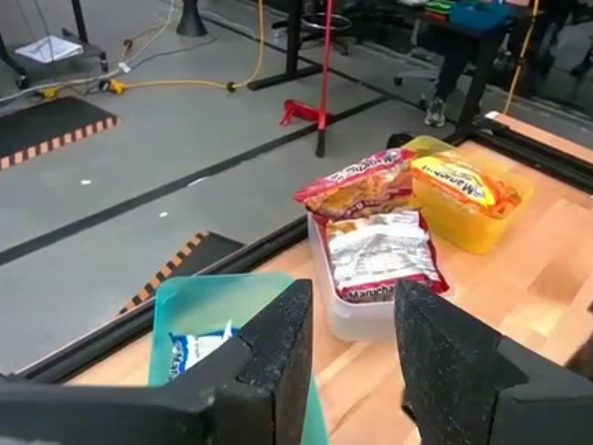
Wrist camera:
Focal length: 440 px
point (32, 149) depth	2117 mm.
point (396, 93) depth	3047 mm.
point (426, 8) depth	1942 mm.
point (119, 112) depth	2466 mm.
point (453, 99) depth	2923 mm.
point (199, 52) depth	3251 mm.
